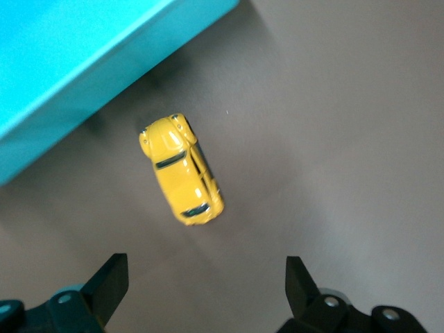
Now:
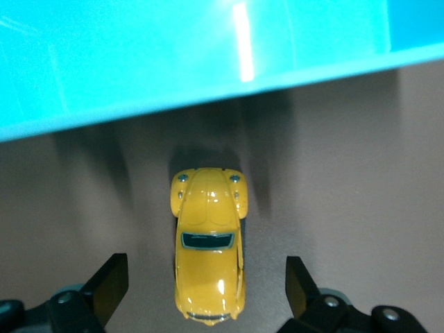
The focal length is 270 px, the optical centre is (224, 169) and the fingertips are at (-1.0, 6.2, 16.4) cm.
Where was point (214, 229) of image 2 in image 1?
[173, 152]
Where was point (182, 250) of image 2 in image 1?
[157, 173]
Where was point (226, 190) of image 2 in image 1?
[171, 126]
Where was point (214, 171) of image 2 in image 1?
[162, 119]
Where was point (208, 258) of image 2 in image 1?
[173, 169]
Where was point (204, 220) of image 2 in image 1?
[165, 150]
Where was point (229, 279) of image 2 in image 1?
[194, 177]
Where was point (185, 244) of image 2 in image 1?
[158, 167]
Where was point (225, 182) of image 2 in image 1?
[168, 121]
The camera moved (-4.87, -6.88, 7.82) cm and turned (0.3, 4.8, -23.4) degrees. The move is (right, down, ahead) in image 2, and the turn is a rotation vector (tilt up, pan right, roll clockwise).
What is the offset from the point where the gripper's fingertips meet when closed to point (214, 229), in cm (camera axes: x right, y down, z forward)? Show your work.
Match in image 1: (173, 152)
Lens distortion: small
With the camera's turn undone = (173, 152) rotated by (-0.3, -4.8, 23.4) degrees = (161, 129)
Shift in y = 129 - 229 = -100 px
Pixels from centre = 129 - 169 = -40 px
Depth = (focal length * move down - pixels from centre * move ahead) / shift = (270 * (-6.88) - (-40) * 7.82) / (-100) = (-1857.6 - (-312.8)) / (-100) = -1544.8 / (-100) = 15.4 cm
Right of the camera = (x - centre x) * depth / focal length = (214 - 224) * 15.4 / 270 = -0.6 cm
Down from the camera = (y - centre y) * depth / focal length = (229 - 169) * 15.4 / 270 = 3.4 cm
Offset = (right, down, depth) - fingertips = (-0.6, 3.4, 15.4) - (-1.0, 6.2, 16.4) = (0.4, -2.8, -1.0) cm
Would closing now pinch that exact spot? no
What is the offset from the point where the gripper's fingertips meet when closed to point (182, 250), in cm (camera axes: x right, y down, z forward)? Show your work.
Match in image 1: (157, 173)
Lens distortion: small
With the camera's turn undone = (157, 173) rotated by (-0.3, -4.8, 23.4) degrees = (137, 142)
Shift in y = 142 - 250 = -108 px
Pixels from centre = 142 - 169 = -27 px
Depth = (focal length * move down - pixels from centre * move ahead) / shift = (270 * (-6.88) - (-27) * 7.82) / (-108) = (-1857.6 - (-211.14)) / (-108) = -1646.46 / (-108) = 15.2 cm
Right of the camera = (x - centre x) * depth / focal length = (182 - 224) * 15.2 / 270 = -2.4 cm
Down from the camera = (y - centre y) * depth / focal length = (250 - 169) * 15.2 / 270 = 4.6 cm
Offset = (right, down, depth) - fingertips = (-2.4, 4.6, 15.2) - (-1.0, 6.2, 16.4) = (-1.4, -1.6, -1.2) cm
Would closing now pinch that exact spot? maybe
